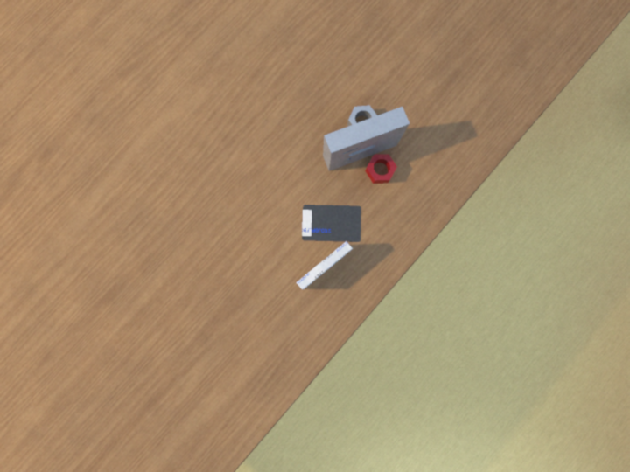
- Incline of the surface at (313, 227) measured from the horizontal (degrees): 0
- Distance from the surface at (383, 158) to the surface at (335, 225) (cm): 12
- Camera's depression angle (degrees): 83
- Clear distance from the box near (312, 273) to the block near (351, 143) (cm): 11
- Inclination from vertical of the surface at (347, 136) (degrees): 90
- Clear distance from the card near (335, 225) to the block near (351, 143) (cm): 5
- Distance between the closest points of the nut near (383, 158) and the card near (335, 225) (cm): 4
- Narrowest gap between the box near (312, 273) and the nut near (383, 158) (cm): 10
